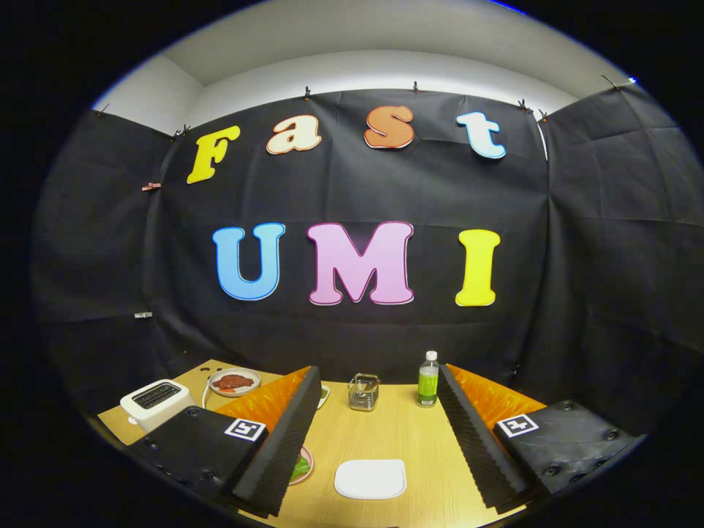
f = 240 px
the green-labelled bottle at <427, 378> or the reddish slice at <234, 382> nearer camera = green-labelled bottle
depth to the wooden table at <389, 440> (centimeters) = 43.2
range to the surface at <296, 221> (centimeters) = 88.0
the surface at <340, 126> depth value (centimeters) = 87.8
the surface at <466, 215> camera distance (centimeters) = 81.4
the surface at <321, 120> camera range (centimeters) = 88.7
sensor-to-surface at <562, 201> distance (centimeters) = 70.5
